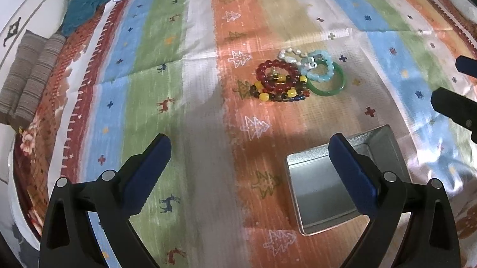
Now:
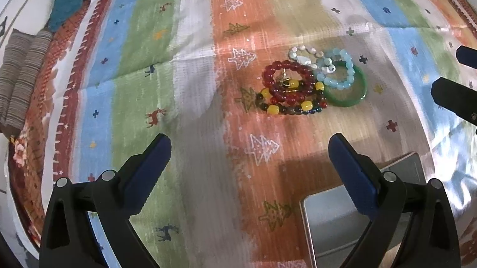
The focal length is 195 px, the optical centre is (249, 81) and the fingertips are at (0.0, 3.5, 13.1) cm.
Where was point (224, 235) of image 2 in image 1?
[220, 202]
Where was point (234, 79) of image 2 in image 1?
[232, 74]
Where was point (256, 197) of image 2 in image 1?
[249, 167]
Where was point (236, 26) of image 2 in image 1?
[235, 34]
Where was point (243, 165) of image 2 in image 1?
[238, 139]
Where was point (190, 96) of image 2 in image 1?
[196, 87]
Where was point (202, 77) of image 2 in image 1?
[206, 72]
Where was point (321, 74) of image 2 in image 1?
[304, 69]
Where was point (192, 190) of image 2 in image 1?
[194, 161]
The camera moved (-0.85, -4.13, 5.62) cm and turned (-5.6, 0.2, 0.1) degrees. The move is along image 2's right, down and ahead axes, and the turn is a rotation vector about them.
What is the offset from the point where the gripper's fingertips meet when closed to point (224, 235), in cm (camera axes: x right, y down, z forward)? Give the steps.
In image 1: (220, 202)
Lens distortion: too large to triangulate
Depth ≈ 16.4 cm
Right of the camera ≈ -2.8 cm
Down from the camera ≈ 17.1 cm
Offset = (right, down, depth) - fingertips = (-2.8, 17.1, 16.4) - (0.0, 3.5, 13.1) = (-2.8, 13.6, 3.3) cm
Would the fingertips close on that exact spot? no
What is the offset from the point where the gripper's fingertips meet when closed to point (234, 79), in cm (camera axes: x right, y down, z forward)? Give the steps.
In image 1: (232, 74)
Lens distortion: small
With the camera's turn undone = (232, 74) rotated by (5.6, -0.2, -0.1) degrees = (231, 55)
Disparity in y = 55 - 79 = -24 px
Pixels from centre = 55 - 81 = -26 px
Depth = (focal length * move down - pixels from centre * move ahead) / disparity = (195 * (-4.13) - (-26) * 5.62) / (-24) = (-805.35 - (-146.12)) / (-24) = -659.23 / (-24) = 27.5 cm
Right of the camera = (x - centre x) * depth / focal length = (234 - 249) * 27.5 / 195 = -2.1 cm
Down from the camera = (y - centre y) * depth / focal length = (79 - 81) * 27.5 / 195 = -0.3 cm
Offset = (right, down, depth) - fingertips = (-2.1, -0.3, 27.5) - (0.0, 3.5, 13.1) = (-2.1, -3.8, 14.4) cm
Would the fingertips close on that exact spot? no
